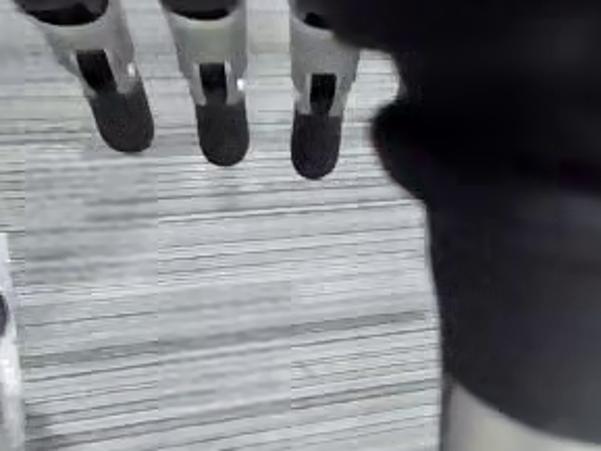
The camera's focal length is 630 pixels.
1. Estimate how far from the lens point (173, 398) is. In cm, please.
55.0
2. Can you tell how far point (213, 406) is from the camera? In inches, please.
21.9
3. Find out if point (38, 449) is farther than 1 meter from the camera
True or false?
false
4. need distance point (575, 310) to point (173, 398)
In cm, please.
53.7
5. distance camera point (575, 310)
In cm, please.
5.2
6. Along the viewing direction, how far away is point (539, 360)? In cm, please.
5.8
